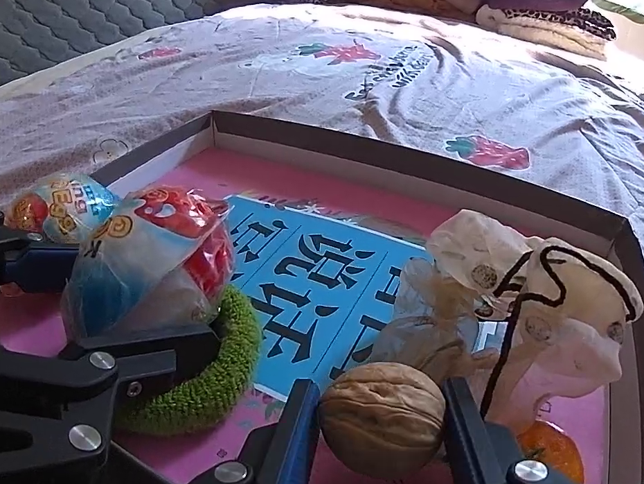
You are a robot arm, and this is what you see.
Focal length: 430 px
If the orange at x=546, y=442 were knocked straight sideways toward the closer of the photo's left and right edges, which edge would it head for, left or right? Answer in JSON.
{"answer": "right"}
Suppose the image is cut in two down the middle and only the right piece is saved. Is the plastic bag at x=157, y=263 in the saved piece? Answer in JSON.
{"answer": "no"}
Which side edge of the image is the orange at x=546, y=442 not close to, right or left? Answer in JSON.
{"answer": "left"}
